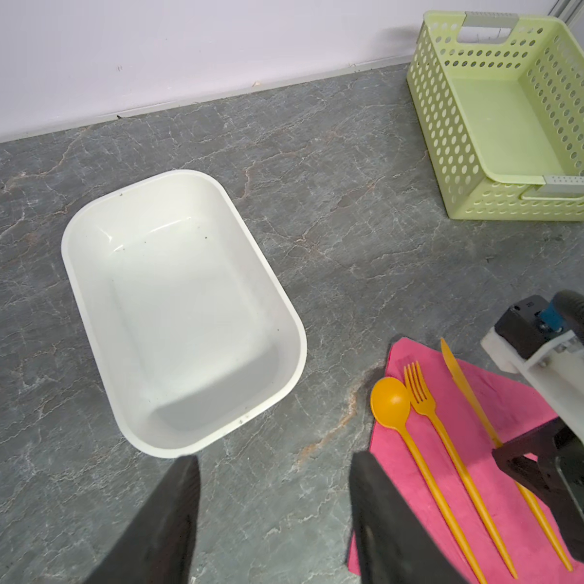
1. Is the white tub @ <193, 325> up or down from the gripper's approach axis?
down
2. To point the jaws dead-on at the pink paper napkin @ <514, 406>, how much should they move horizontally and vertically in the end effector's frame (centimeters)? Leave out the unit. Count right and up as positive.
(24.9, -16.1)
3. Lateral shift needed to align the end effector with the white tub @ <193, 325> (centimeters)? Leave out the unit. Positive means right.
-7.6
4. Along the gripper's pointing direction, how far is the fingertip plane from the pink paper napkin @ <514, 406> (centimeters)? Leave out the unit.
18.1
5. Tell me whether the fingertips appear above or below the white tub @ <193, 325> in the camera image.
below
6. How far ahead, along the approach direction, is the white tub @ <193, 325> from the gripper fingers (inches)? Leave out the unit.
9.1
